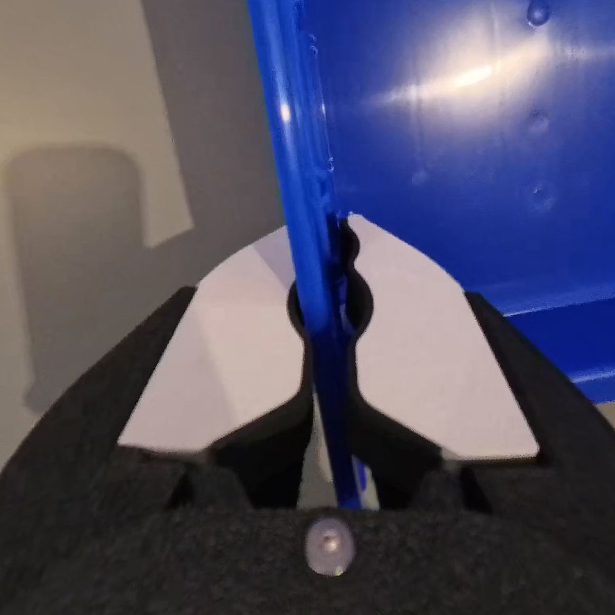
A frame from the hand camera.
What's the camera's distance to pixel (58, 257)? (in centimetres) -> 19cm
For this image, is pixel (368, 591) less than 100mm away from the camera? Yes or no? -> yes
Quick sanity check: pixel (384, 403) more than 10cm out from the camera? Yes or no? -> no
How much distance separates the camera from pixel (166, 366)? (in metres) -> 0.08m
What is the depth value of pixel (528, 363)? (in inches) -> 3in
